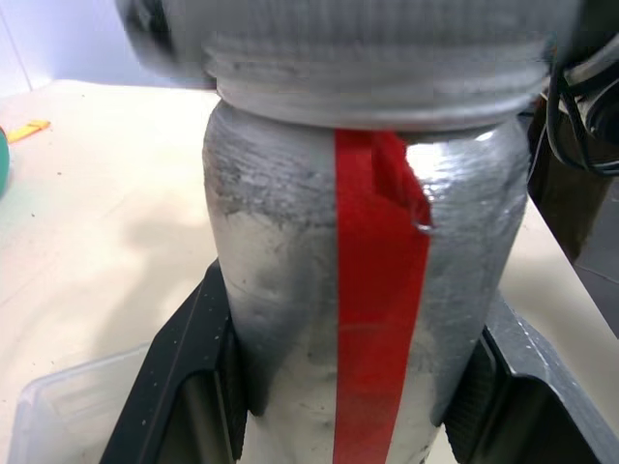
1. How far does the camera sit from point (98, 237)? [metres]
I'd say 0.317 metres.
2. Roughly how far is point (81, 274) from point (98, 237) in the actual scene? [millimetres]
~46 millimetres
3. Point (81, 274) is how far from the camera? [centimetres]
It's roughly 28.0 centimetres from the lens.
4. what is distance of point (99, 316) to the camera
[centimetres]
Point (99, 316) sits about 24.6 centimetres away.
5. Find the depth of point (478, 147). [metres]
Estimated at 0.054 metres.
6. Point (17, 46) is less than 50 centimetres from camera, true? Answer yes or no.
no
